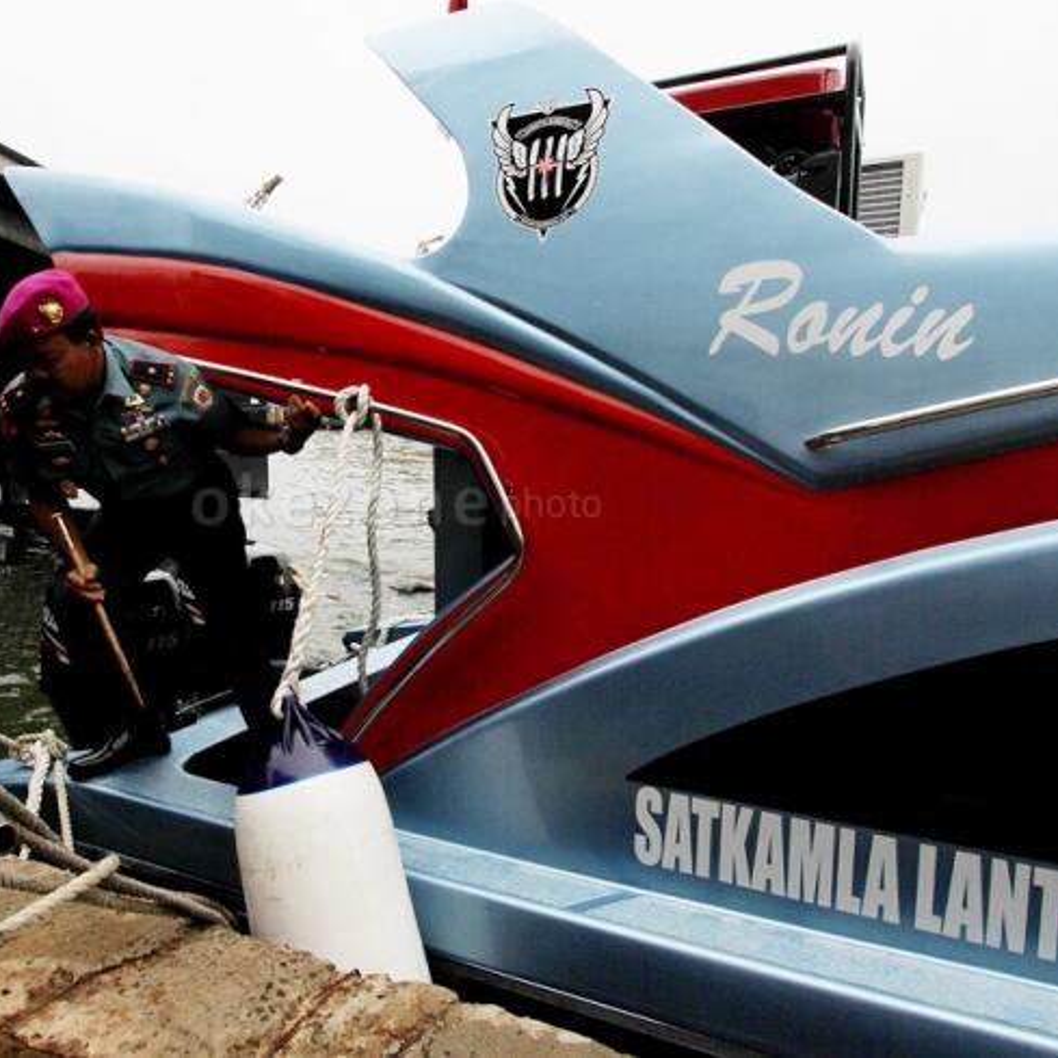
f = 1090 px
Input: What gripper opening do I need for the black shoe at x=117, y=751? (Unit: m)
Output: Around 0.08m
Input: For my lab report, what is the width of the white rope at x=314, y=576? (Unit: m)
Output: Around 0.02m
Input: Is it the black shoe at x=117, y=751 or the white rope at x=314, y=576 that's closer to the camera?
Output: The white rope
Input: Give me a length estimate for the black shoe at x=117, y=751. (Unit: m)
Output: Around 0.30m
